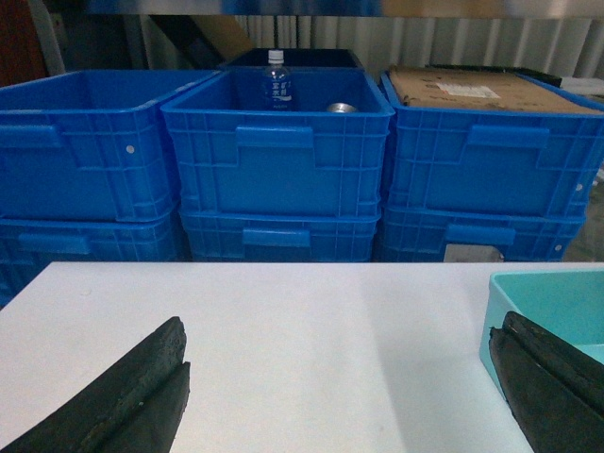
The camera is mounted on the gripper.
1. How far do you reckon pixel 427,419 is from the white tabletop @ 283,321? I need it in cm.
19.3 centimeters.
2. Farther one, the white tabletop @ 283,321 or pixel 276,369?
The white tabletop @ 283,321.
3. the depth at pixel 195,122? I need it in cm.
51.2 centimeters.
4. Depth order question: does pixel 311,372 come after pixel 61,63 going away from the camera? Write 1 for yes and 0 for no.
0
5. Can you see whether pixel 27,255 or pixel 427,419 is farther from the camera?
Pixel 27,255.
6. Judge whether pixel 20,254 lies more than 98 centimeters away from the camera. Write 1 for yes and 0 for no.
0
